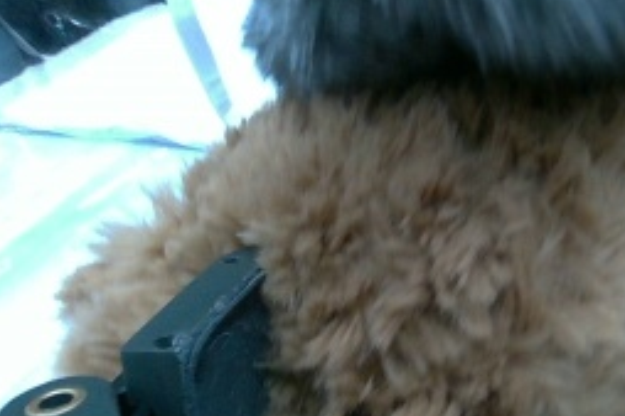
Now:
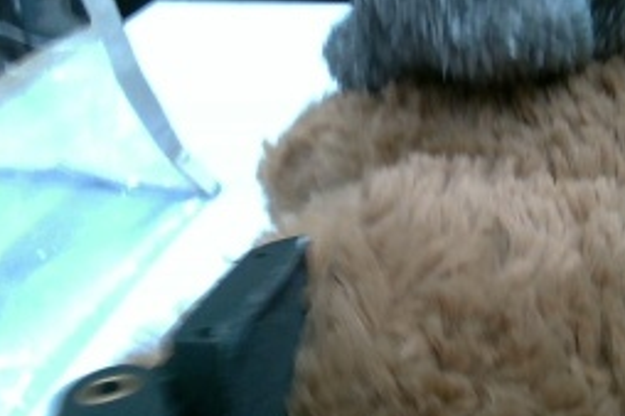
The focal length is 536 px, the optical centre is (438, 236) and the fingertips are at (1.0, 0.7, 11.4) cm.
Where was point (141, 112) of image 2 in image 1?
[198, 67]
